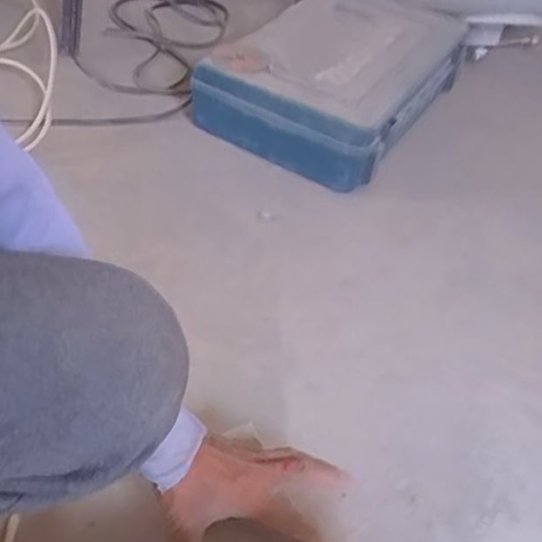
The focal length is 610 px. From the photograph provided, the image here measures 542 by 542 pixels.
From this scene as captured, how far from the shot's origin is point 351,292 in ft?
2.675

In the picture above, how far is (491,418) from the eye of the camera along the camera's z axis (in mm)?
702

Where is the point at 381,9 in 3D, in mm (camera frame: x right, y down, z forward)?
(185, -451, 1102)

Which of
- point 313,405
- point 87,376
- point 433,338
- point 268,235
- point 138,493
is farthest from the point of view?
point 268,235

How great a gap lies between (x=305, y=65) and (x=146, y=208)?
0.328 m

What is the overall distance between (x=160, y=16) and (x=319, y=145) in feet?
1.729

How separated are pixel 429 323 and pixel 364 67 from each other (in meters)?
0.417

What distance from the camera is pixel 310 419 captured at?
2.173 ft

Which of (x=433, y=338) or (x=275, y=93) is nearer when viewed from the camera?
(x=433, y=338)

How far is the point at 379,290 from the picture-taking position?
824mm

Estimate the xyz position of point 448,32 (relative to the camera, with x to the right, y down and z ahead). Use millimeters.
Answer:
(280, -381, 1034)

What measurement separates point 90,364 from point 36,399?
0.031 m

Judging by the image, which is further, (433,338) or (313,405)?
(433,338)

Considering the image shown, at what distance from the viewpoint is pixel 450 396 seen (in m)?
0.715

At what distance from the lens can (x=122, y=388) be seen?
27.9cm

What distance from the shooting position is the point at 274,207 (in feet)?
2.903

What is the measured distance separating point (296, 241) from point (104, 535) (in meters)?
0.464

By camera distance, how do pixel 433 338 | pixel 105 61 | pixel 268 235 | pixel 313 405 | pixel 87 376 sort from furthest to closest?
1. pixel 105 61
2. pixel 268 235
3. pixel 433 338
4. pixel 313 405
5. pixel 87 376

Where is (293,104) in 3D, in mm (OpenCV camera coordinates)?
(29, -232, 869)

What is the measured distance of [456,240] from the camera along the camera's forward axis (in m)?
0.903

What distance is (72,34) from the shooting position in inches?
42.01

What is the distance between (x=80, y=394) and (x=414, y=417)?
1.618 feet

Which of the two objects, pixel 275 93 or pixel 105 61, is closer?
pixel 275 93
